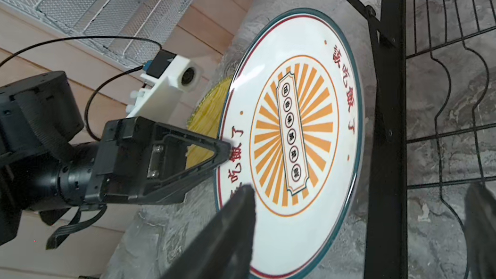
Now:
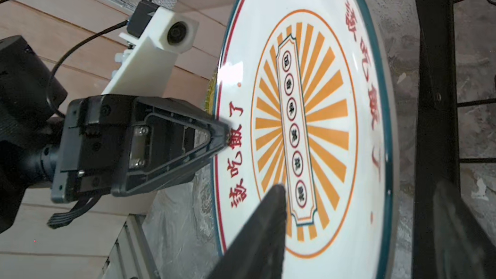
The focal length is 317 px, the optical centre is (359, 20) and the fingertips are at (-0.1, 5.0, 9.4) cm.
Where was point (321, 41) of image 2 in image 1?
[314, 73]
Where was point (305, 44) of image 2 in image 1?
[301, 77]
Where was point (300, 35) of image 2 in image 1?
[297, 71]
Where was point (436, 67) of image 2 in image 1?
[389, 109]
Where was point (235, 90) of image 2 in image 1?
[237, 117]
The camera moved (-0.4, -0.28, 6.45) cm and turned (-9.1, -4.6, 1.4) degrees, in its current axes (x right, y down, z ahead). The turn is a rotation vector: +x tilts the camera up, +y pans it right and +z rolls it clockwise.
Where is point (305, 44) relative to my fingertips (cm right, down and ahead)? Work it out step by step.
Match in image 1: (301, 77)
Lens distortion: small, but non-square pixels can throw off triangulation
Depth by eye ≈ 17.2 cm
Right of the camera = (x - centre x) × depth / focal length = (305 - 359) × 17.2 / 317 = -2.9 cm
Down from the camera = (y - centre y) × depth / focal length = (44 - 20) × 17.2 / 317 = 1.3 cm
Offset = (right, down, depth) - fingertips = (-2.9, 1.3, 17.2) - (-0.1, 5.0, 9.4) = (-2.8, -3.7, 7.8) cm
Between the fingers? no
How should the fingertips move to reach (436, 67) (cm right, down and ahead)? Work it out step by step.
Match in image 1: (389, 109)
Lens distortion: small
Without the rotation = (389, 109) rotated by (9.1, 4.6, -1.4) degrees = (415, 56)
Shift in x = 415 - 436 = -21 px
Pixels from centre = 415 - 359 = 56 px
Depth = (focal length × move right - pixels from centre × move ahead) / shift = (317 × (-0.4) - 56 × 6.45) / (-21) = (-126.8 - 361.2) / (-21) = -488 / (-21) = 23.2 cm
Right of the camera ≈ 5.7 cm
Down from the camera ≈ 3.2 cm
Offset = (right, down, depth) - fingertips = (5.7, 3.2, 23.2) - (-0.1, 5.0, 9.4) = (5.8, -1.8, 13.8) cm
Between the fingers? no
